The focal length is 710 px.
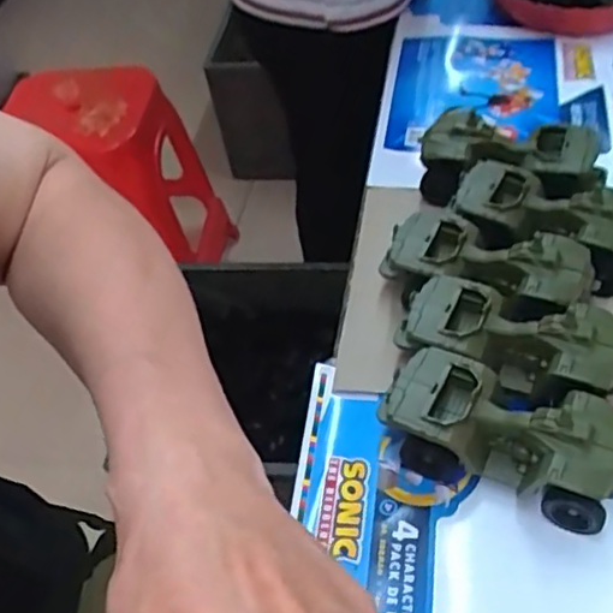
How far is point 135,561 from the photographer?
21.1cm

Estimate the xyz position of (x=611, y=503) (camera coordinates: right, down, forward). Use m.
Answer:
(0.217, 0.140, 0.480)

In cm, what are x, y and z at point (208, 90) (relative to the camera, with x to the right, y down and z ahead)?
(-23.9, -53.2, 185.4)

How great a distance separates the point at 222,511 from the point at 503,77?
0.83m

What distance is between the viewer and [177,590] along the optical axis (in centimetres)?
20.1

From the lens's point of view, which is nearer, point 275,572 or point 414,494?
point 275,572

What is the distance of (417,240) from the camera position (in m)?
0.64

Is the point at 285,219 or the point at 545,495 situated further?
the point at 285,219

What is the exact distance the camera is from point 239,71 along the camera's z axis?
1683 millimetres

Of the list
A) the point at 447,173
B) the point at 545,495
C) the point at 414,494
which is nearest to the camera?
the point at 545,495

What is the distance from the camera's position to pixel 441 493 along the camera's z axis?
0.54m

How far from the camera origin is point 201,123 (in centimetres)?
192.4

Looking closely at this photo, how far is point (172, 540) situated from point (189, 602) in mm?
19

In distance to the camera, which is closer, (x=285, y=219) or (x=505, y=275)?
(x=505, y=275)

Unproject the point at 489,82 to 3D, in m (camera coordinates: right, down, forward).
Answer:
(0.229, -0.278, 0.896)

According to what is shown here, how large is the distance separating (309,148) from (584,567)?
3.733 ft

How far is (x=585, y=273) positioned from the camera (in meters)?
0.59

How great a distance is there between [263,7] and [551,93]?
0.41 meters

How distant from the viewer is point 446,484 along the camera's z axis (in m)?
0.54

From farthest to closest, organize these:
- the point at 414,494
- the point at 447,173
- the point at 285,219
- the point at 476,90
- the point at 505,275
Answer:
the point at 285,219 → the point at 476,90 → the point at 447,173 → the point at 505,275 → the point at 414,494

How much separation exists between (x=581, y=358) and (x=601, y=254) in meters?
0.13

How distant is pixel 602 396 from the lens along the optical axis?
20.07 inches

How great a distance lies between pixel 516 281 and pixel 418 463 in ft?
0.60
